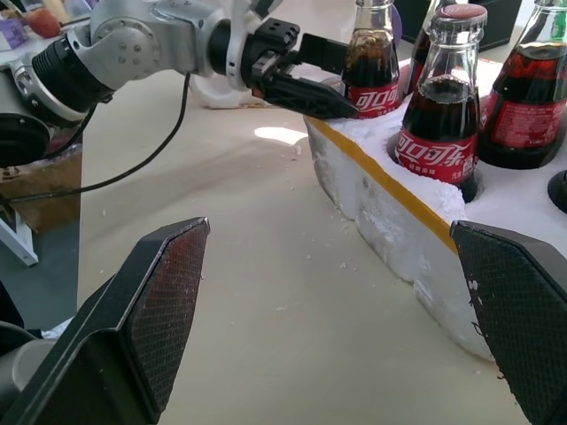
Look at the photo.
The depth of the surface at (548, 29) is 8.6 in.
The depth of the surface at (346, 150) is 10.6 in.
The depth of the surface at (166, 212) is 15.6 in.
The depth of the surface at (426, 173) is 9.1 in.
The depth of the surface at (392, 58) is 10.8 in.
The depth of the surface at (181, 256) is 3.1 in.
